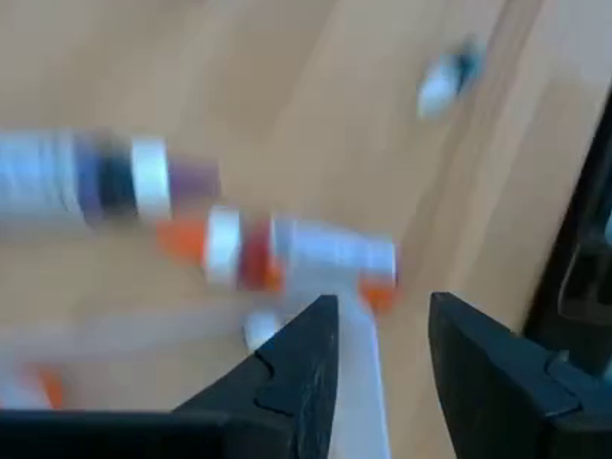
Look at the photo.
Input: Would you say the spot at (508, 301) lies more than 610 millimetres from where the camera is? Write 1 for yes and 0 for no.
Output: 0
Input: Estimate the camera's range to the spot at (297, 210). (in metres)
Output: The camera is 0.265 metres from the spot at (297, 210).
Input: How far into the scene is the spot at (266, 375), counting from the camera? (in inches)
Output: The depth is 2.6 inches.
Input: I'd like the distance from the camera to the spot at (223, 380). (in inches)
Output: It's about 2.6 inches away.
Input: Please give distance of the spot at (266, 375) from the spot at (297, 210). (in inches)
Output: Close to 7.9 inches.
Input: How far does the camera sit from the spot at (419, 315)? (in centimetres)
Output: 27.6 centimetres or so.
